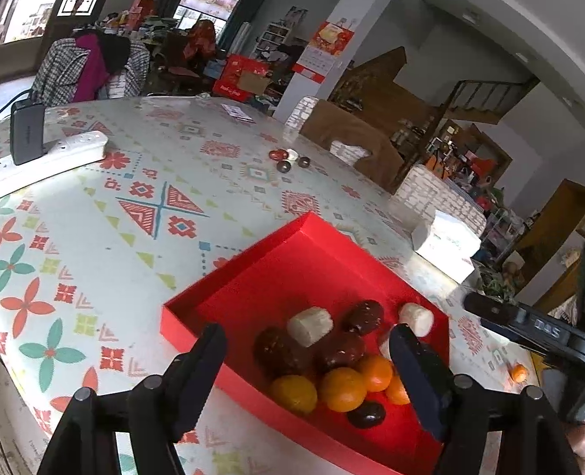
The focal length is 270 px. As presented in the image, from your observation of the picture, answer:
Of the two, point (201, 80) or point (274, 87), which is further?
point (201, 80)

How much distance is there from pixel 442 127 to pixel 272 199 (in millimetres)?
2987

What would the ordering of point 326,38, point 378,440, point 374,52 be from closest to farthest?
1. point 378,440
2. point 326,38
3. point 374,52

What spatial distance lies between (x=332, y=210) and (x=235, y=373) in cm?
36.3

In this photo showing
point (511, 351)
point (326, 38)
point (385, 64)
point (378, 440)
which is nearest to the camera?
point (378, 440)

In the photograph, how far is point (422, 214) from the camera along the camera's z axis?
3.097ft

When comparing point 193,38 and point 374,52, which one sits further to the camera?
point 374,52

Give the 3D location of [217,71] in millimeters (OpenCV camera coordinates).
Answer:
(-992, -2159, 2902)

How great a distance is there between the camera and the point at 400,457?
150mm

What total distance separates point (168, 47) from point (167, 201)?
3381mm

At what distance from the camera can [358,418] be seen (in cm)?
15.9

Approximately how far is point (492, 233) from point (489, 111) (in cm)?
222.8

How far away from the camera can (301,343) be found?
0.202 meters

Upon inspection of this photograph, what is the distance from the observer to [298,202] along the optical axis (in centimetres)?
42.3

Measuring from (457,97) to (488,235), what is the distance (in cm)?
247.5

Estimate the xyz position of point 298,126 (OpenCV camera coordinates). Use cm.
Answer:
(1.8, -43.0, 97.4)

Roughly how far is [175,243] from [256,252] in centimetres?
8.0

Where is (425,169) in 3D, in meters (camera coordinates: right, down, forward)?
(0.498, -0.265, 0.903)

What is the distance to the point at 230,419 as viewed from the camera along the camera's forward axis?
0.463 ft

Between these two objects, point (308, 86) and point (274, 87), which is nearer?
point (308, 86)

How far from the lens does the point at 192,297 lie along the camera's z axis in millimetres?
179

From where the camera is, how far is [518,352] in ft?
1.316

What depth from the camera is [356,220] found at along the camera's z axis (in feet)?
1.568
